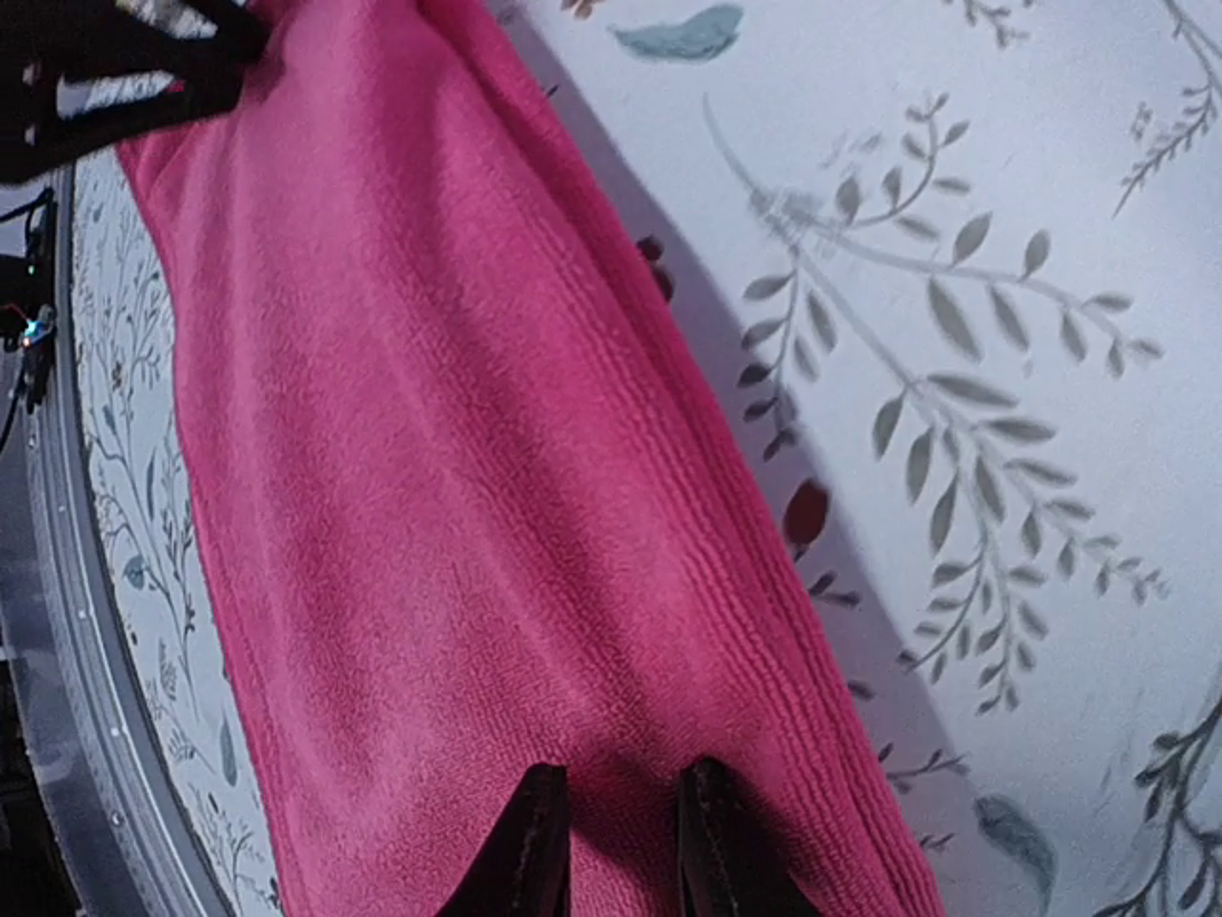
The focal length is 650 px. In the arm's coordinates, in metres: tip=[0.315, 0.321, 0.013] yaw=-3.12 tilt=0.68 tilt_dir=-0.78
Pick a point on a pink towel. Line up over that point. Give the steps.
Pink towel: pixel (493, 554)
Spot straight below the gripper: (622, 786)
Error right in the image ≈ -0.020 m
Error up in the image ≈ 0.037 m
Image right, in the arm's axes = (cos(yaw), sin(yaw)) = (cos(-3.12), sin(-3.12)) = (-1.000, -0.022)
Image up, in the arm's axes = (-sin(yaw), cos(yaw)) = (0.022, -1.000)
Move = error right · image right + error up · image up = -0.020 · (-1.000, -0.022) + 0.037 · (0.022, -1.000) = (0.021, -0.037) m
Target = tip + move = (0.315, 0.321) + (0.021, -0.037) = (0.336, 0.284) m
Distance to move = √(0.021² + (-0.037)²) = 0.043 m
Lined up already (within 0.02 m)? 0.043 ≥ 0.02, so no
